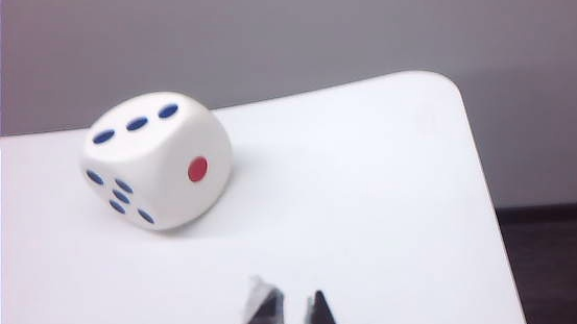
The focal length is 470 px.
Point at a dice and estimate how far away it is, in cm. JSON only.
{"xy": [157, 158], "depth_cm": 33.4}
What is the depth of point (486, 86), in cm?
87.7
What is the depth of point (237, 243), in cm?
35.7
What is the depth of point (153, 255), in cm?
36.2
